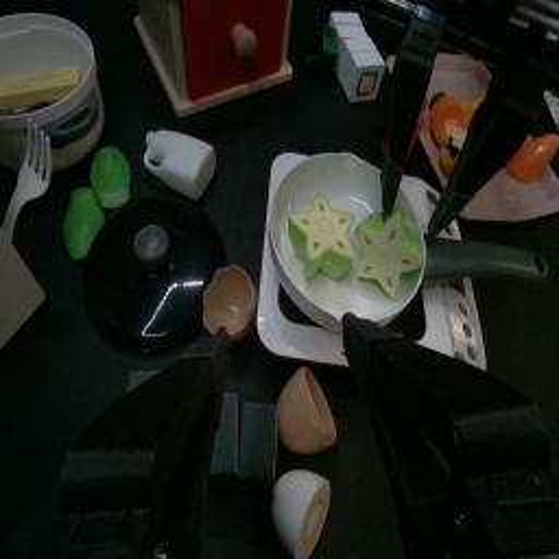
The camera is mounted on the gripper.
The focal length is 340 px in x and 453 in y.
Tell me the distance from the viewpoint to the small white bottle.
Answer:
~11.9 inches
How big is the small white bottle along its longest side?
Answer:
~2.5 inches
Across, is the black lid bigger than 2 inches? Yes or no?
Answer:
yes
